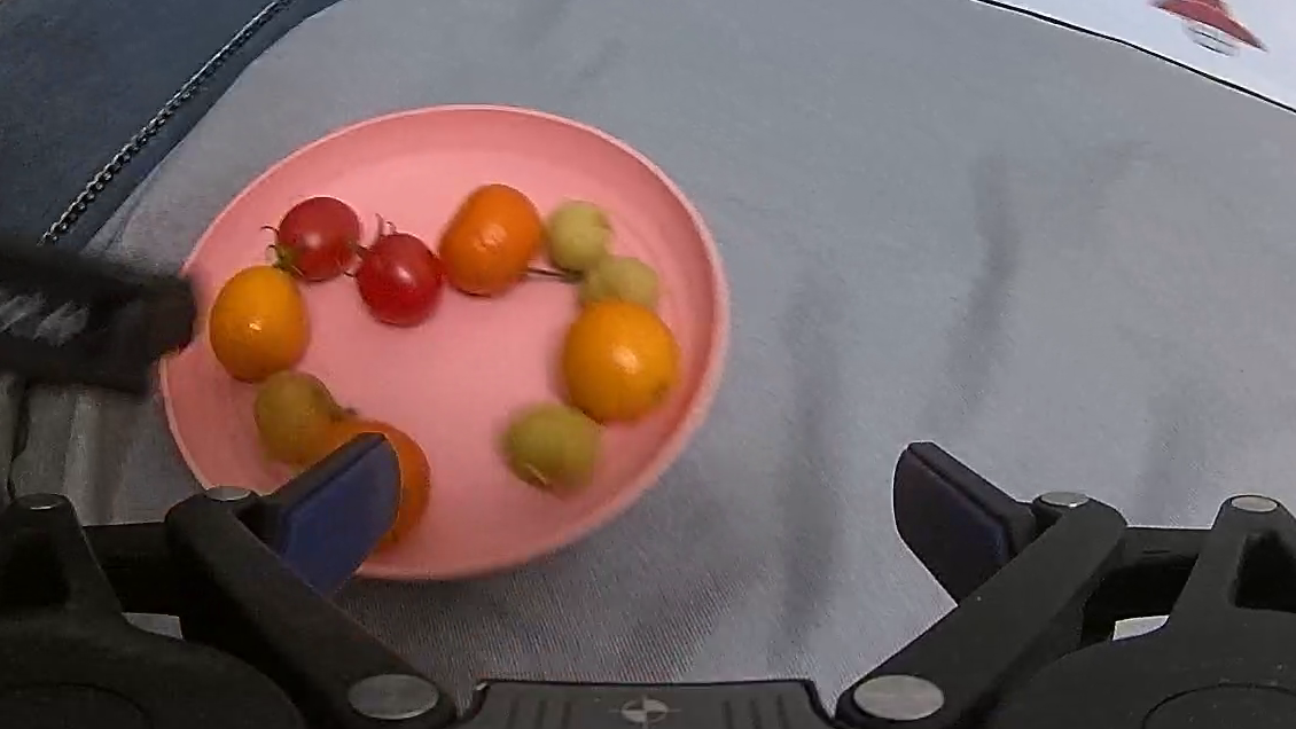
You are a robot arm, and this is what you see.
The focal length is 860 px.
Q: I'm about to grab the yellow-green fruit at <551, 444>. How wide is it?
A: 2.9 cm
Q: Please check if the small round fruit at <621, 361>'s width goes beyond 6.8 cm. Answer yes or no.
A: no
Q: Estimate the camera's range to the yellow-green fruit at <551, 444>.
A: 25.5 cm
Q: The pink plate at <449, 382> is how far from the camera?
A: 28.8 cm
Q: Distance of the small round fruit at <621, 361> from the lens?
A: 26.4 cm
